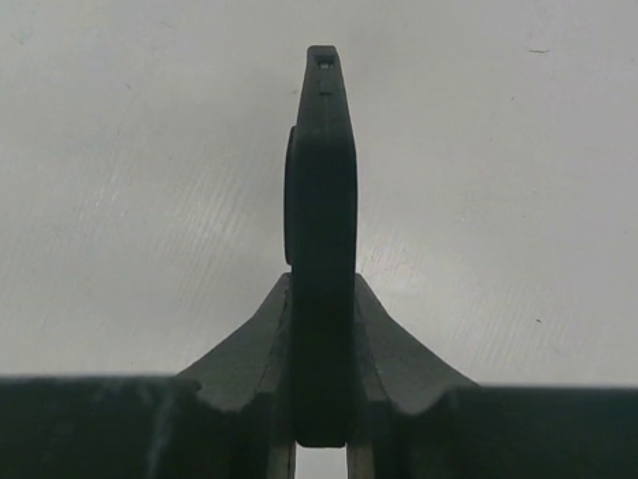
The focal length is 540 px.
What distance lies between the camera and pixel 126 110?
0.315 metres

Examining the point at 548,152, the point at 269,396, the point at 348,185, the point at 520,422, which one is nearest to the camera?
the point at 520,422

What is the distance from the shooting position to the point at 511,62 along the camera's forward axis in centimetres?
33.7

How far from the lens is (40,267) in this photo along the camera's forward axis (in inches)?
12.32

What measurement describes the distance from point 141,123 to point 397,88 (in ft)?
0.516

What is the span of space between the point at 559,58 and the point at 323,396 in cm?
31.9

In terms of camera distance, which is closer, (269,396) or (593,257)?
(269,396)

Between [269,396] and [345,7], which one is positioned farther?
[345,7]

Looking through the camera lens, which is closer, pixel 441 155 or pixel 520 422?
pixel 520 422

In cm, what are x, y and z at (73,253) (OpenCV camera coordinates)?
(-14.4, 0.8, 31.4)

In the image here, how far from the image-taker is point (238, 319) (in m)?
0.325

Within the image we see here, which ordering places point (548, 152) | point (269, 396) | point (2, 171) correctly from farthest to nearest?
point (548, 152), point (2, 171), point (269, 396)

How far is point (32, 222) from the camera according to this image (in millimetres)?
312

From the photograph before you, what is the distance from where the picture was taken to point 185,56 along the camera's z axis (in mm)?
317

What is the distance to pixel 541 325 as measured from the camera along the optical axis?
13.56 inches

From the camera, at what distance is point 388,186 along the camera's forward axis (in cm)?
33.2

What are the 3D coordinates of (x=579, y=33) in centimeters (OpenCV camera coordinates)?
(17.1, -13.5, 34.1)

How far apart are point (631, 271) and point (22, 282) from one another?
0.382 metres

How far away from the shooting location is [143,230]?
318 millimetres

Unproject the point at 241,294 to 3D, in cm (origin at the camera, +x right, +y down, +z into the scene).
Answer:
(-4.7, 3.3, 32.5)

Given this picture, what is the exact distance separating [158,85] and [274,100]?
70 mm

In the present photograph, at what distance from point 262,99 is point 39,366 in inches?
8.06

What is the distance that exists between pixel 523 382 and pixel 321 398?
0.278m
